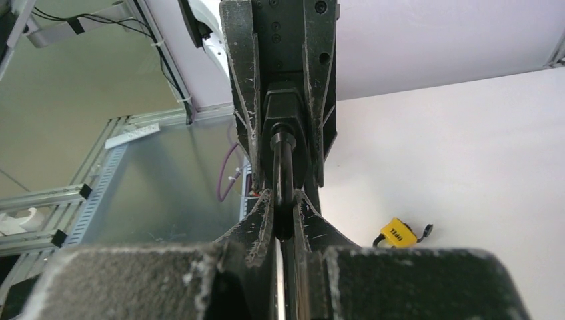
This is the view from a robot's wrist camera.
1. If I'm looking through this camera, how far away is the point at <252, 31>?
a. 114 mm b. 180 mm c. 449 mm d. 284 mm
b. 180 mm
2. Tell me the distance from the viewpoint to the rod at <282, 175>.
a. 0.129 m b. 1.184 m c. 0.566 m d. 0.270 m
a. 0.129 m
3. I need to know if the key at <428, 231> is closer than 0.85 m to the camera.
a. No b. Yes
b. Yes
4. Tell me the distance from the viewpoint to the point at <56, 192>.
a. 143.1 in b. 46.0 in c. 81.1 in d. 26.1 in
d. 26.1 in
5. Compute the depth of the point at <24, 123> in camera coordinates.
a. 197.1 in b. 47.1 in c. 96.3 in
b. 47.1 in
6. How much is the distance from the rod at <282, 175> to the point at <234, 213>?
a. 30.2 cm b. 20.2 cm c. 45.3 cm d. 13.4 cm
c. 45.3 cm
